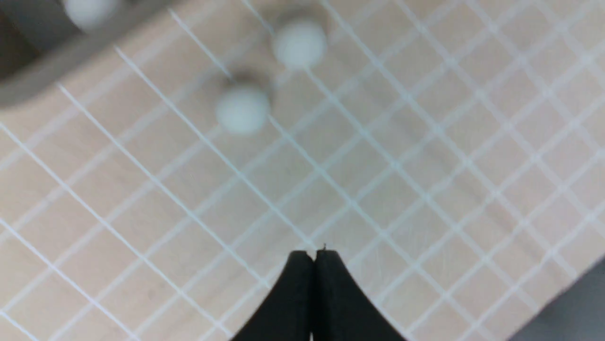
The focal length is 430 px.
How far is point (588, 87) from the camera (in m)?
0.383
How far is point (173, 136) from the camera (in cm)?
32.3
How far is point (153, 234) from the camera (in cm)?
32.1
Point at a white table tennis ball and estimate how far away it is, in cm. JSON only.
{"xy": [244, 103], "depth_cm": 33.1}
